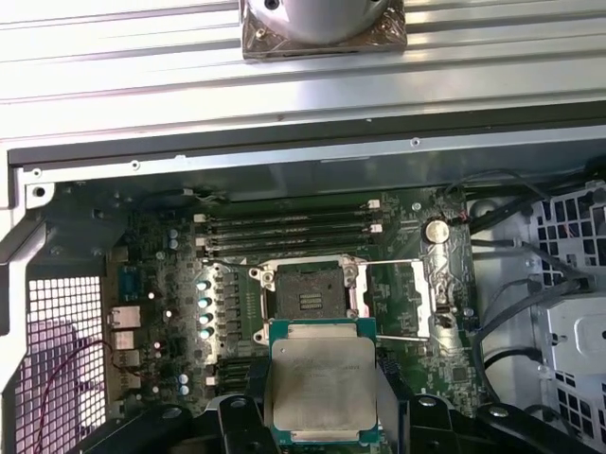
**Question:** please estimate depth for the cpu cover at <393, 301>
In inches, please. Leave out the unit.
**Answer:** 12.7

**Question:** Distance, the cpu cover at <393, 301> to the surface at <383, 322>, in inches? Leave out the unit.
**Answer:** 0.8

**Question:** which is deeper the surface at <164, 415> or the surface at <261, 222>
**Answer:** surface at <261, 222>

